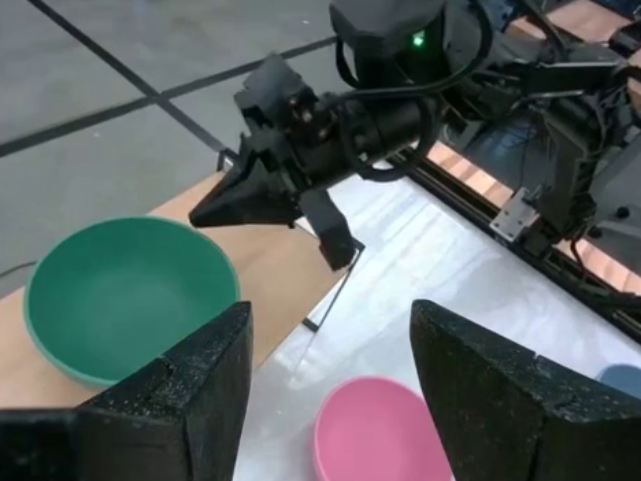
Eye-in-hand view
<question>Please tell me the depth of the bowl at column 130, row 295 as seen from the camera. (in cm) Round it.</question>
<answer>35</answer>
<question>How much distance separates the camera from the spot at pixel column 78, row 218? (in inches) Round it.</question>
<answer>64</answer>
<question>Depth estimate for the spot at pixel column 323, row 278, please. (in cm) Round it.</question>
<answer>47</answer>
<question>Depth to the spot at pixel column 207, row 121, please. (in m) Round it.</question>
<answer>2.29</answer>
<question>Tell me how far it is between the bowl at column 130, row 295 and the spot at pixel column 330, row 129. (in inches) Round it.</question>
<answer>8</answer>
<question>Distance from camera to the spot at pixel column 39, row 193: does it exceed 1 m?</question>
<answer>yep</answer>
